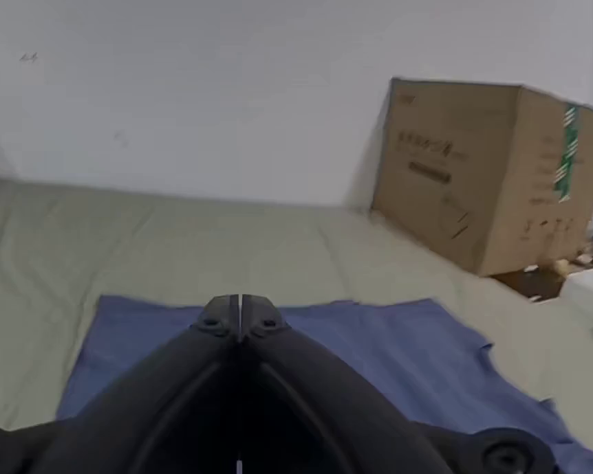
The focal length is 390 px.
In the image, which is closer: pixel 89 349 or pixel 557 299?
pixel 89 349

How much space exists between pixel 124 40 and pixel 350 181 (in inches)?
36.71

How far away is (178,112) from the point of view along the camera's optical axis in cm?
114.2

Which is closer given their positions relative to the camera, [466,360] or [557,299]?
[466,360]

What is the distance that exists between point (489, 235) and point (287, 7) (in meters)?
0.930

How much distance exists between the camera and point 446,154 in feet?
3.631

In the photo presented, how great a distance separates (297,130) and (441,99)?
1.620 feet

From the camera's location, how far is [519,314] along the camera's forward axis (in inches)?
31.55

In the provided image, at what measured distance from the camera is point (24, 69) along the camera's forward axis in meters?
0.920

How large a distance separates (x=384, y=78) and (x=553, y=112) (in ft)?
2.117

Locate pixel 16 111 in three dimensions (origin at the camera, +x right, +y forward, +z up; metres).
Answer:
(-0.876, 0.961, 0.348)

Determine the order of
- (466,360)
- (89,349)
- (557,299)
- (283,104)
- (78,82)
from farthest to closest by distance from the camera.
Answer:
(283,104) → (78,82) → (557,299) → (466,360) → (89,349)

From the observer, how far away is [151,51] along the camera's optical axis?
3.405 feet

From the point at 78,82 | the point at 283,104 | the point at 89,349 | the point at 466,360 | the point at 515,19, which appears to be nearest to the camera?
the point at 89,349

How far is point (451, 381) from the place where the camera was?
565mm

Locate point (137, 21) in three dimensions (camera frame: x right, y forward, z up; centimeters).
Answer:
(-48.2, 98.4, 64.1)

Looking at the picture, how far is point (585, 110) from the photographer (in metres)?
0.935

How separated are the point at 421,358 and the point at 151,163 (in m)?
0.973

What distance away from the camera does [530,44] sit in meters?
1.507

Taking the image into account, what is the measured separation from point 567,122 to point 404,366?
0.840 metres

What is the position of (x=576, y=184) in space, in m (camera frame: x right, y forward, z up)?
(0.862, 1.017, 0.099)

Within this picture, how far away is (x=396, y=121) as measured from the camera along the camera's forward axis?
1.341 metres

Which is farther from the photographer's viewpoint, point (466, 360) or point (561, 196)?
point (561, 196)
